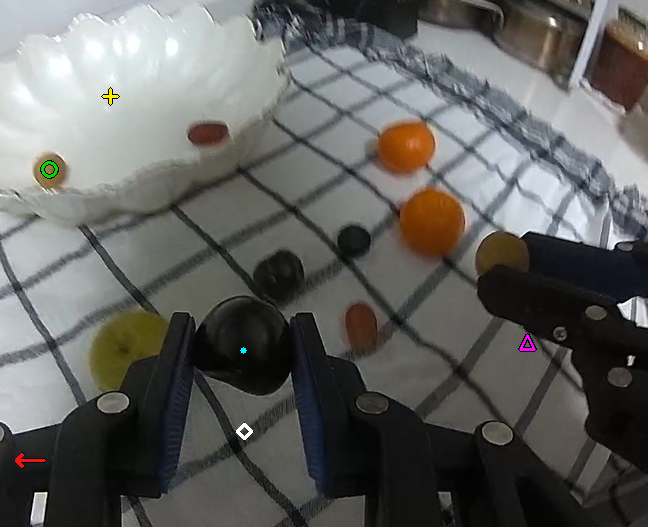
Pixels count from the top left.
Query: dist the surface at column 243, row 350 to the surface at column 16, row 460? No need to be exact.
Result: My estimate is 6 cm.
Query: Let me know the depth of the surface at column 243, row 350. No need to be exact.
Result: Close to 11 cm.
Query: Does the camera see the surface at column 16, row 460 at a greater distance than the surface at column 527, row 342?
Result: No.
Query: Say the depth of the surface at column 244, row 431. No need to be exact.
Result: Somewhere near 20 cm.
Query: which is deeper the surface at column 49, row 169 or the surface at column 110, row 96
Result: My answer is the surface at column 110, row 96.
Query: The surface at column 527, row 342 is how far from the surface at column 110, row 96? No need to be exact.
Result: Straight line: 40 cm.
